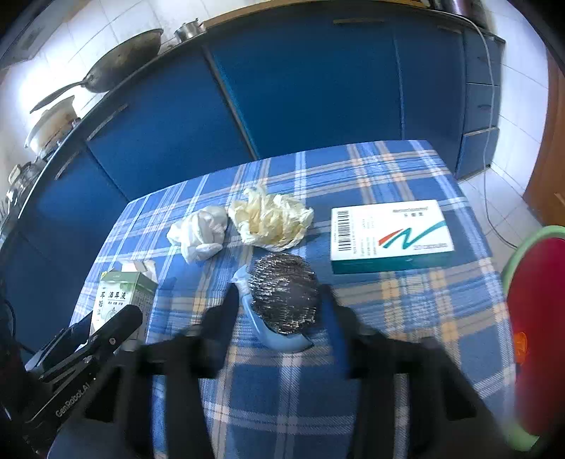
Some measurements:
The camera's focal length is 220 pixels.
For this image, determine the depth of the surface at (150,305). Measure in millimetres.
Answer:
157 millimetres, roughly.
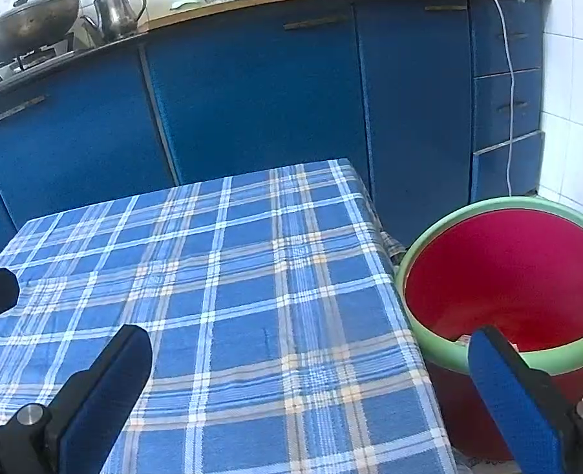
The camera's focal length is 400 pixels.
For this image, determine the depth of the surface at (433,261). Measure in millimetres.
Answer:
440 millimetres, roughly.
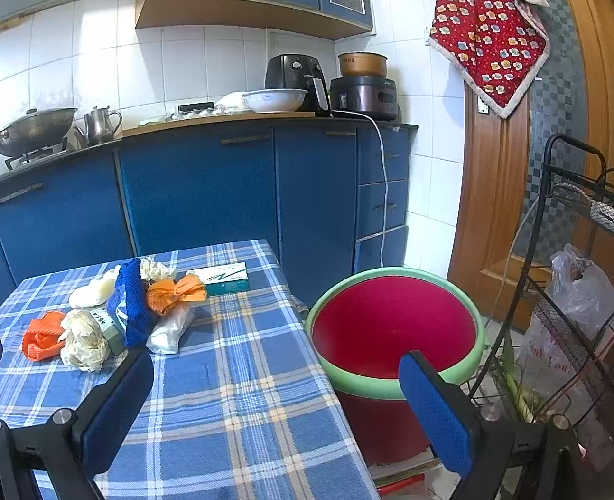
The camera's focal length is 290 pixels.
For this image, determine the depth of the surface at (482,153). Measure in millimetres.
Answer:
982 millimetres, roughly.
